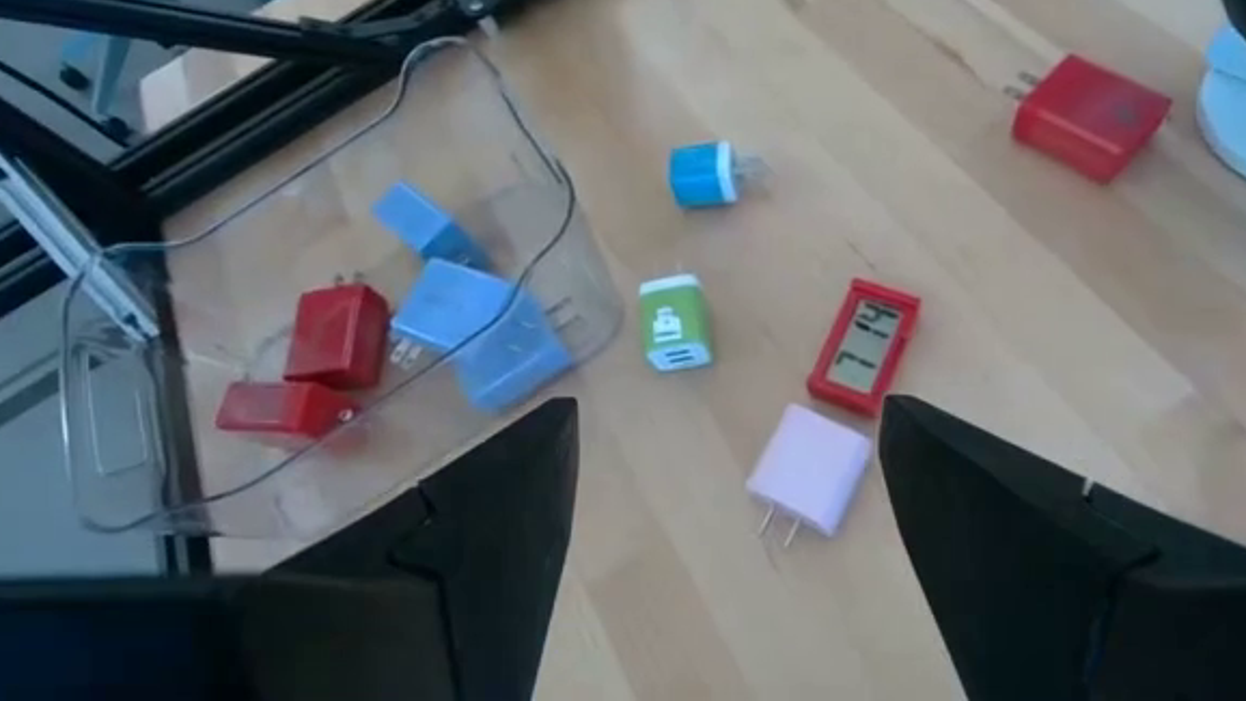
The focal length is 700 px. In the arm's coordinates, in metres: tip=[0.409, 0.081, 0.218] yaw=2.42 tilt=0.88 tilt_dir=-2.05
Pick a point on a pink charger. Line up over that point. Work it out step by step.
Pink charger: pixel (811, 466)
Where the gripper would land: (844, 589)
Gap right in the picture ≈ -0.008 m
Gap up in the picture ≈ 0.048 m
Picture right, in the arm's axes = (cos(yaw), sin(yaw)) = (cos(2.42), sin(2.42)) = (-0.751, 0.661)
Picture up, in the arm's axes = (-sin(yaw), cos(yaw)) = (-0.661, -0.751)
Move = gap right · picture right + gap up · picture up = -0.008 · (-0.751, 0.661) + 0.048 · (-0.661, -0.751) = (-0.026, -0.041) m
Goal = tip + move = (0.409, 0.081) + (-0.026, -0.041) = (0.383, 0.040) m
Distance to move = √((-0.026)² + (-0.041)²) = 0.049 m
Lined up already (within 0.02 m)? 0.049 ≥ 0.02, so no
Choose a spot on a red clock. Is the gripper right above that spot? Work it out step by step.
Red clock: pixel (878, 313)
Where the gripper would land: (844, 589)
Gap right in the picture ≈ 0.031 m
Gap up in the picture ≈ 0.125 m
Picture right, in the arm's axes = (cos(yaw), sin(yaw)) = (cos(2.42), sin(2.42)) = (-0.751, 0.661)
Picture up, in the arm's axes = (-sin(yaw), cos(yaw)) = (-0.661, -0.751)
Move = gap right · picture right + gap up · picture up = 0.031 · (-0.751, 0.661) + 0.125 · (-0.661, -0.751) = (-0.106, -0.073) m
Goal = tip + move = (0.409, 0.081) + (-0.106, -0.073) = (0.303, 0.008) m
Distance to move = √((-0.106)² + (-0.073)²) = 0.129 m
Lined up (within 0.02 m)? 0.129 ≥ 0.02, so no
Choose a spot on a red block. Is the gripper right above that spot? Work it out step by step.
Red block: pixel (1089, 117)
Where the gripper would land: (844, 589)
Gap right in the picture ≈ 0.145 m
Gap up in the picture ≈ 0.212 m
Picture right, in the arm's axes = (cos(yaw), sin(yaw)) = (cos(2.42), sin(2.42)) = (-0.751, 0.661)
Picture up, in the arm's axes = (-sin(yaw), cos(yaw)) = (-0.661, -0.751)
Move = gap right · picture right + gap up · picture up = 0.145 · (-0.751, 0.661) + 0.212 · (-0.661, -0.751) = (-0.249, -0.063) m
Goal = tip + move = (0.409, 0.081) + (-0.249, -0.063) = (0.160, 0.018) m
Distance to move = √((-0.249)² + (-0.063)²) = 0.257 m
Lined up (within 0.02 m)? 0.257 ≥ 0.02, so no
